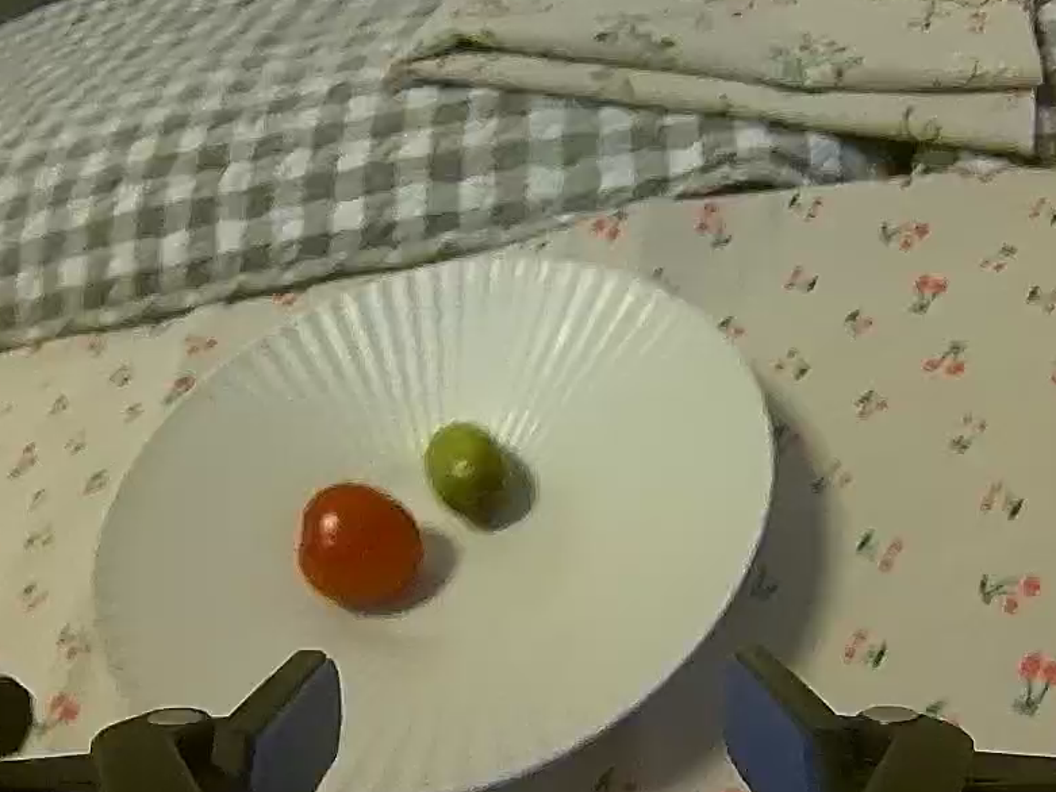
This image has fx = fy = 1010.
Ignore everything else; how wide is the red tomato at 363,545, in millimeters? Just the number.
38
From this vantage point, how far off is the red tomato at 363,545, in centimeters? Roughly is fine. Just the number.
30
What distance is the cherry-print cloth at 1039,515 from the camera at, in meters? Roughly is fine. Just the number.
0.27
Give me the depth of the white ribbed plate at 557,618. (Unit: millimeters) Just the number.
284
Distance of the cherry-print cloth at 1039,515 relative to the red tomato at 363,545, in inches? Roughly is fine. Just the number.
8
